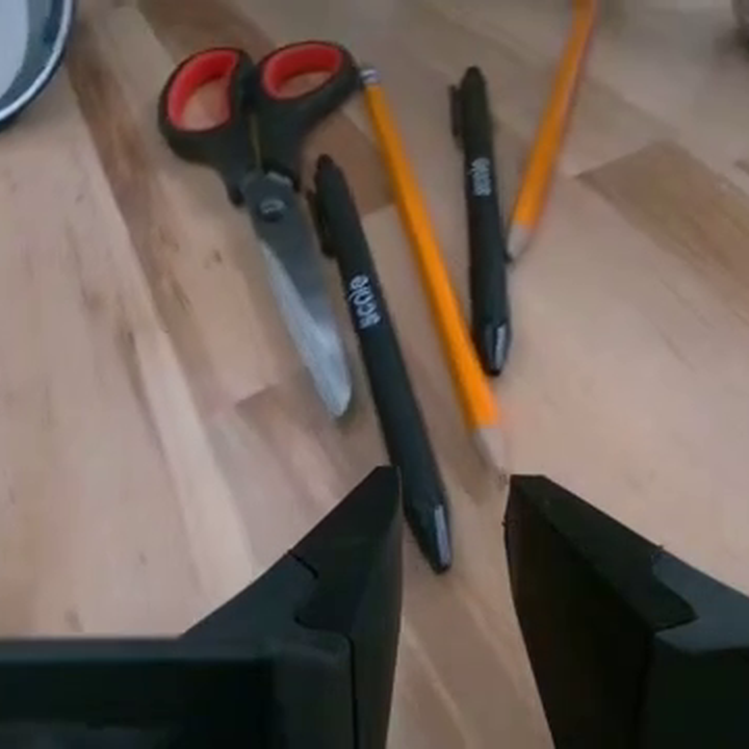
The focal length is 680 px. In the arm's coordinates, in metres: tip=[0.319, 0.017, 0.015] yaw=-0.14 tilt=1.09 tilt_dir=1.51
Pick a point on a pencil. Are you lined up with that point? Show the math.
Pencil: pixel (465, 371)
Where the gripper would land, going straight down: (476, 568)
Gap right in the picture ≈ 0.002 m
Gap up in the picture ≈ 0.047 m
Picture right, in the arm's axes = (cos(yaw), sin(yaw)) = (cos(-0.14), sin(-0.14)) = (0.990, -0.140)
Picture up, in the arm's axes = (-sin(yaw), cos(yaw)) = (0.140, 0.990)
Move = gap right · picture right + gap up · picture up = 0.002 · (0.990, -0.140) + 0.047 · (0.140, 0.990) = (0.009, 0.046) m
New position = tip + move = (0.319, 0.017) + (0.009, 0.046) = (0.328, 0.063) m
Distance to move = √(0.009² + 0.046²) = 0.047 m
Lined up (within 0.02 m)? 0.047 ≥ 0.02, so no
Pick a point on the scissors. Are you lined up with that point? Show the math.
Scissors: pixel (248, 146)
Where the gripper would land, going straight down: (476, 568)
Gap right in the picture ≈ -0.064 m
Gap up in the picture ≈ 0.147 m
Picture right, in the arm's axes = (cos(yaw), sin(yaw)) = (cos(-0.14), sin(-0.14)) = (0.990, -0.140)
Picture up, in the arm's axes = (-sin(yaw), cos(yaw)) = (0.140, 0.990)
Move = gap right · picture right + gap up · picture up = -0.064 · (0.990, -0.140) + 0.147 · (0.140, 0.990) = (-0.043, 0.154) m
New position = tip + move = (0.319, 0.017) + (-0.043, 0.154) = (0.276, 0.171) m
Distance to move = √((-0.043)² + 0.154²) = 0.160 m
Lined up (within 0.02 m)? 0.160 ≥ 0.02, so no
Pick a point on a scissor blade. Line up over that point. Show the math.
Scissor blade: pixel (286, 236)
Where the gripper would land, going straight down: (476, 568)
Gap right in the picture ≈ -0.047 m
Gap up in the picture ≈ 0.100 m
Picture right, in the arm's axes = (cos(yaw), sin(yaw)) = (cos(-0.14), sin(-0.14)) = (0.990, -0.140)
Picture up, in the arm's axes = (-sin(yaw), cos(yaw)) = (0.140, 0.990)
Move = gap right · picture right + gap up · picture up = -0.047 · (0.990, -0.140) + 0.100 · (0.140, 0.990) = (-0.033, 0.106) m
New position = tip + move = (0.319, 0.017) + (-0.033, 0.106) = (0.286, 0.123) m
Distance to move = √((-0.033)² + 0.106²) = 0.111 m
Lined up to begin with (within 0.02 m)? 0.111 ≥ 0.02, so no
